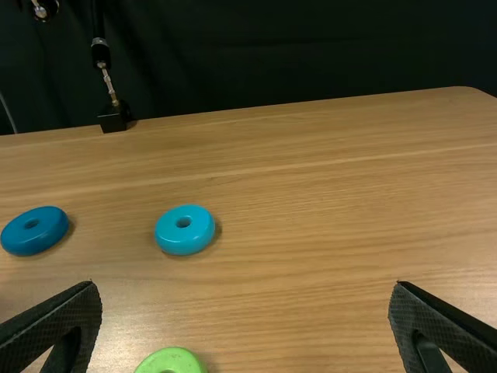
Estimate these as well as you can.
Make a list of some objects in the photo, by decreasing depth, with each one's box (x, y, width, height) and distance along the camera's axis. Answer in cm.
1. light blue ring: [0, 206, 69, 50], 32.8 cm
2. light blue ring: [155, 204, 60, 52], 30.5 cm

